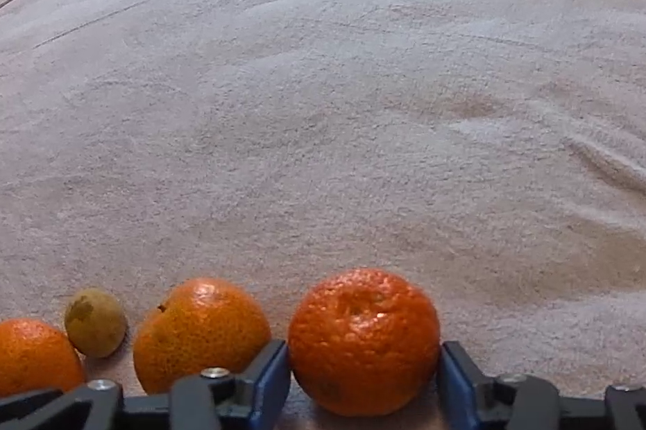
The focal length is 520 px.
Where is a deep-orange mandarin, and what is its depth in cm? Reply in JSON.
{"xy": [365, 338], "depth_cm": 12.9}
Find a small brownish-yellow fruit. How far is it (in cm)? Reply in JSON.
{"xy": [94, 321], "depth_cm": 18.2}
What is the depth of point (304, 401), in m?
0.17
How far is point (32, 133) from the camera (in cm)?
33.6
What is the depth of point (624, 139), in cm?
23.0
